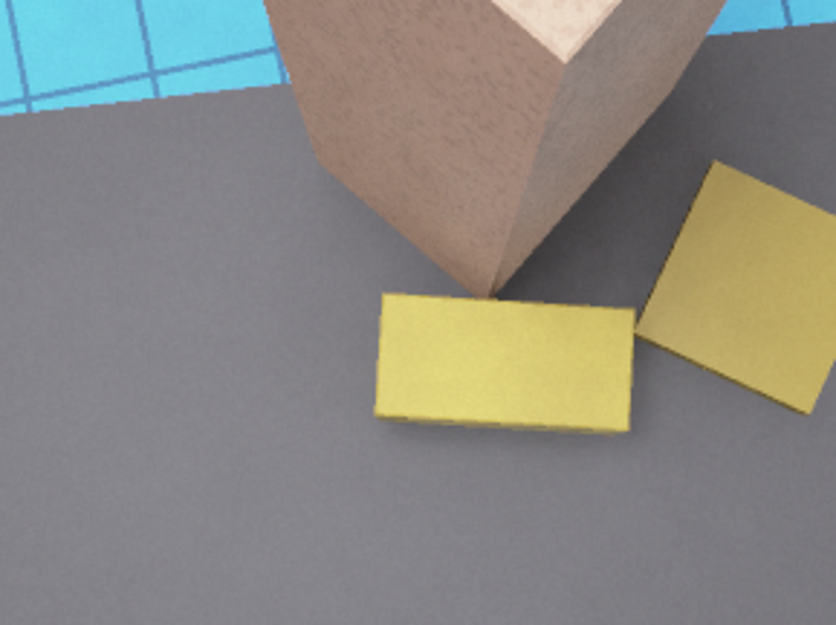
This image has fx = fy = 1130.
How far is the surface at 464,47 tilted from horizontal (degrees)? ~90°
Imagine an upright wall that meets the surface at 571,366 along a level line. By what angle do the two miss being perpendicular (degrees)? ~0°
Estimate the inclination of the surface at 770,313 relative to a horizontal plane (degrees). ~0°
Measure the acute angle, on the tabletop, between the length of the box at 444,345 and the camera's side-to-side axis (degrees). ~4°
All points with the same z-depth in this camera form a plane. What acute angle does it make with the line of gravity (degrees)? ~82°
